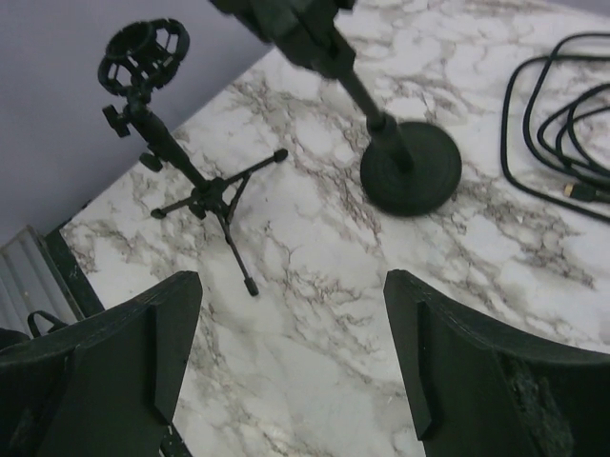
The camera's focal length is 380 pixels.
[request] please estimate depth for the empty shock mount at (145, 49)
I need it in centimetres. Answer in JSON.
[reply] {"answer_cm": 33.6}
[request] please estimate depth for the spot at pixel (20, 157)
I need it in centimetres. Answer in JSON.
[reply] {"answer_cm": 49.9}
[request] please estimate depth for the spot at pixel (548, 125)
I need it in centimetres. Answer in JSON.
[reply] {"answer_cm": 40.7}
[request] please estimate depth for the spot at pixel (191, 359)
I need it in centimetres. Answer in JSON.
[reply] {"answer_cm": 40.5}
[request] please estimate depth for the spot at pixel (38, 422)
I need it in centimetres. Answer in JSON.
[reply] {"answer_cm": 6.0}
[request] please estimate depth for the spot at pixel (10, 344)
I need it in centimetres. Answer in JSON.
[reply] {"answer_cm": 32.9}
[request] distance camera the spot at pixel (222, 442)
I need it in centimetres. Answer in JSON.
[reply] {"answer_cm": 35.8}
